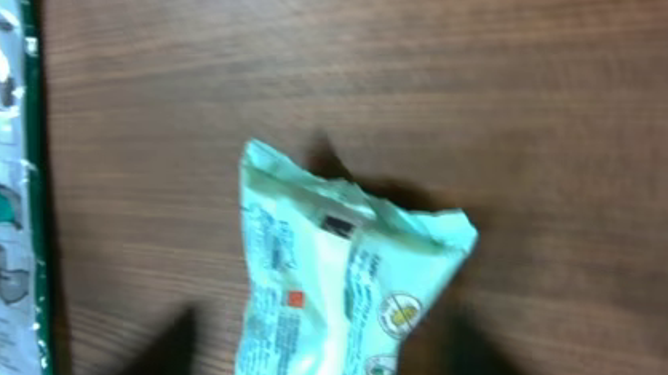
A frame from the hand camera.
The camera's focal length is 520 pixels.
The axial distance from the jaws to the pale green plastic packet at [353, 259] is 5 cm.
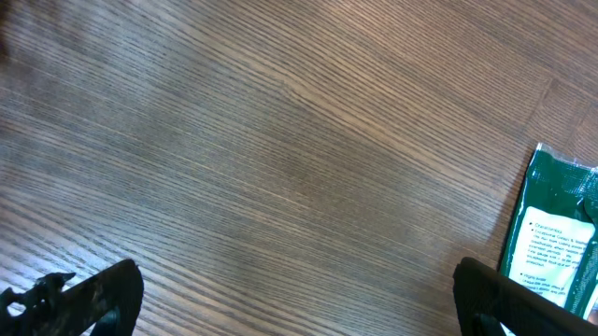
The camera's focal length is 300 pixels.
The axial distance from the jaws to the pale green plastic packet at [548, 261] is 10 cm.
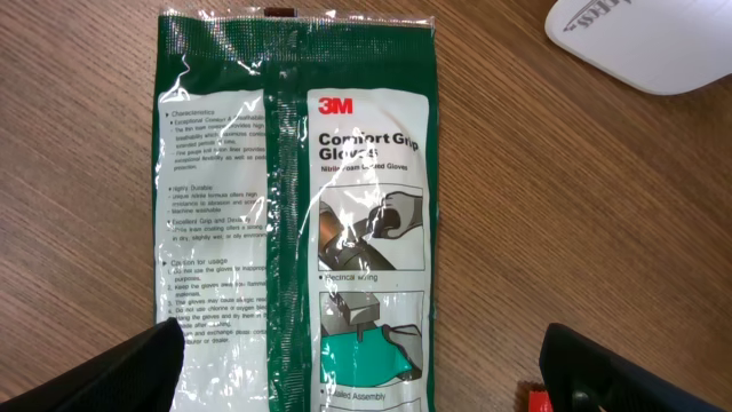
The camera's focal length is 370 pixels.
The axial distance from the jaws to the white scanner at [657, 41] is 12 cm.
